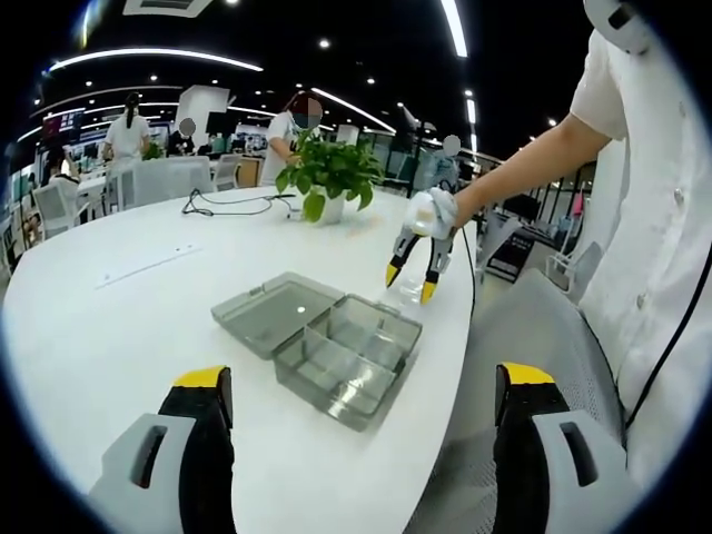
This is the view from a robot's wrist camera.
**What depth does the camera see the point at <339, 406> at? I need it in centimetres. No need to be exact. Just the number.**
18

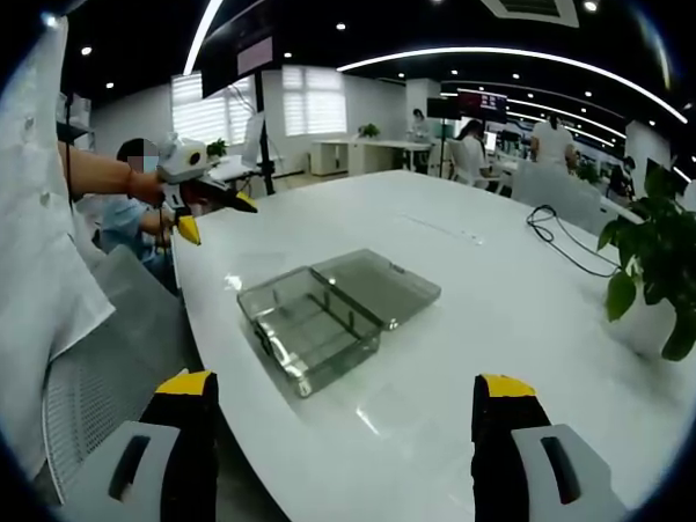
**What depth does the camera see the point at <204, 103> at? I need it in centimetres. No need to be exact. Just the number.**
354

